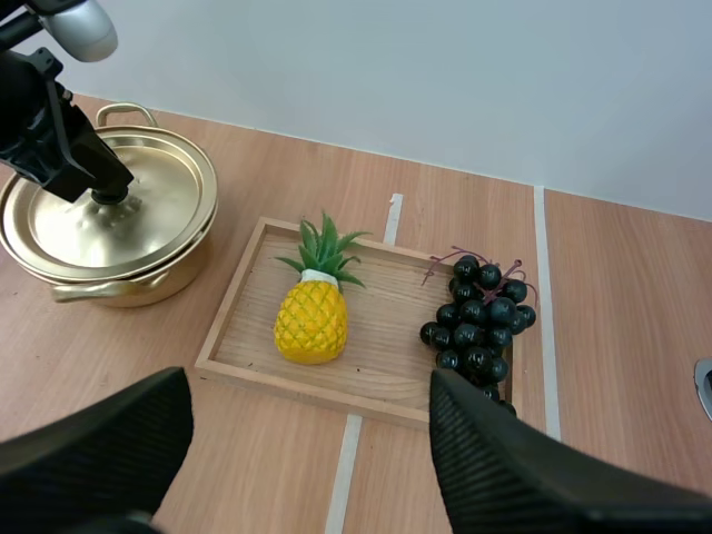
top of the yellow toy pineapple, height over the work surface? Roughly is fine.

7 centimetres

